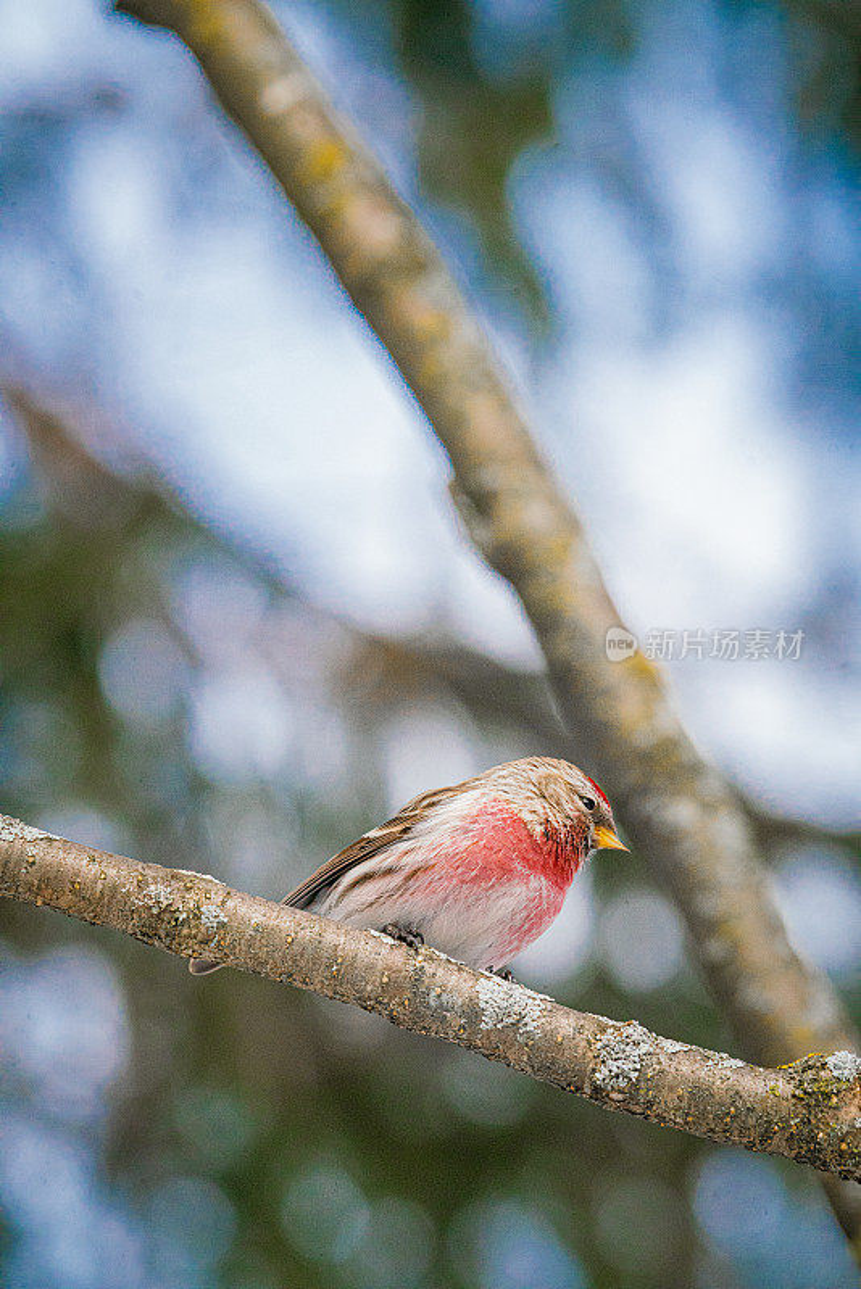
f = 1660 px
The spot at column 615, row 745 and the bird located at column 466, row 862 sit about 5.2 cm from each other.
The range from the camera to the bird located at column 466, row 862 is 44.4 cm.
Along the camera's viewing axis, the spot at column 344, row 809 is 49.5 cm out.
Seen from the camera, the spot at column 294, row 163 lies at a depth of 48.0 cm.
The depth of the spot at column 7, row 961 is 54.0 cm.
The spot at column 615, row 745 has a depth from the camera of 43.0 cm.
